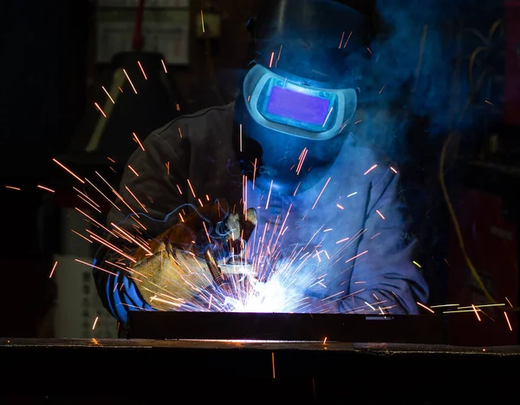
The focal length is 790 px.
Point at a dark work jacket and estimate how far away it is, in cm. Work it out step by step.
Location: (311, 229)
Opposite edges: (121, 185), (412, 247)
Apparent size = √((412 - 121)² + (247 - 185)²) = 298 px
Physical size ≈ 51.0 cm
Distance = focal length · physical size / apparent size = 790 · 51.0 / 298 = 135.2 cm
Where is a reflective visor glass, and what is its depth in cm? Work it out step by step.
Location: (296, 106)
Opposite edges: (259, 97), (334, 114)
Apparent size = √((334 - 259)² + (114 - 97)²) = 77 px
Physical size ≈ 12.6 cm
Distance = focal length · physical size / apparent size = 790 · 12.6 / 77 = 129.3 cm
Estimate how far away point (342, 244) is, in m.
1.358
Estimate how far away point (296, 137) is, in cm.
131.3
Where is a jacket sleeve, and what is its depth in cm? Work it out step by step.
Location: (139, 218)
Opposite edges: (107, 309), (167, 132)
Apparent size = √((167 - 107)² + (309 - 132)²) = 187 px
Physical size ≈ 31.6 cm
Distance = focal length · physical size / apparent size = 790 · 31.6 / 187 = 133.5 cm
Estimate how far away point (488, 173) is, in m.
1.405
